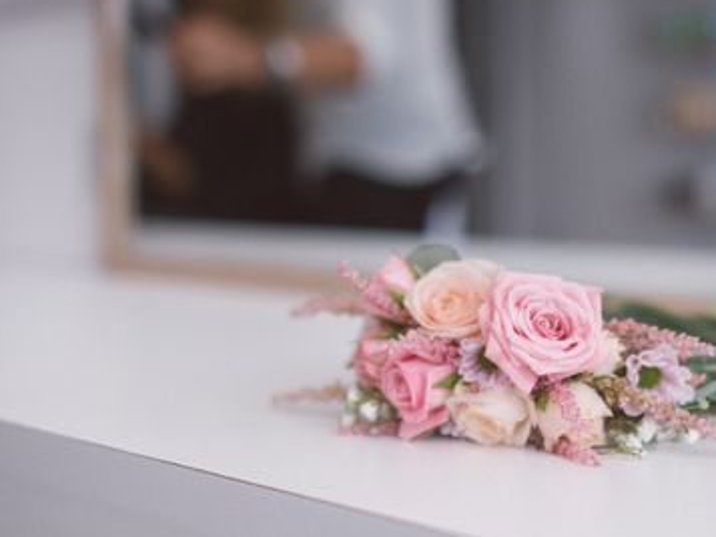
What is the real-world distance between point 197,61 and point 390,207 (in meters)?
0.30

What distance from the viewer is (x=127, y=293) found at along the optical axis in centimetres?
116

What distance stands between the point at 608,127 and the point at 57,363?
55cm

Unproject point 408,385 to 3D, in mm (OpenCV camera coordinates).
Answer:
(23, 53, 509)

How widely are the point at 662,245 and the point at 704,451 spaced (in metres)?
0.55

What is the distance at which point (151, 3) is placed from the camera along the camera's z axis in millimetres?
1301

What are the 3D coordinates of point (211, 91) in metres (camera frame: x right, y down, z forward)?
(-0.17, -0.20, 1.27)

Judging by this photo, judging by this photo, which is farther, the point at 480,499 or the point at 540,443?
the point at 540,443

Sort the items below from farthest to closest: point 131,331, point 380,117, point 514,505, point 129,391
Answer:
1. point 380,117
2. point 131,331
3. point 129,391
4. point 514,505

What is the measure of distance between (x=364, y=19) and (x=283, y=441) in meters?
0.72

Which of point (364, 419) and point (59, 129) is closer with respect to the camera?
point (364, 419)

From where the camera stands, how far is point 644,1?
1015 mm

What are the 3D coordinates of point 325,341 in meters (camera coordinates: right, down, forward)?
(-0.02, 0.05, 0.83)

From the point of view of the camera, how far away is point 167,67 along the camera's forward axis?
1.31 meters

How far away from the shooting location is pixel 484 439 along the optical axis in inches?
20.1

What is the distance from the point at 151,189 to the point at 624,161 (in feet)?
1.86

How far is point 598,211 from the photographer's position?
1.05 meters

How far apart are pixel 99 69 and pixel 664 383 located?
0.99 m

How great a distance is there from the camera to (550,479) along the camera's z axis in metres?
0.46

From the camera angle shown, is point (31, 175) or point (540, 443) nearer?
point (540, 443)

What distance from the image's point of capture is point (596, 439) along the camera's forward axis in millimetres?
485

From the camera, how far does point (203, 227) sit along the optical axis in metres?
1.28

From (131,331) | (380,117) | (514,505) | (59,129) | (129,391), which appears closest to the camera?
(514,505)
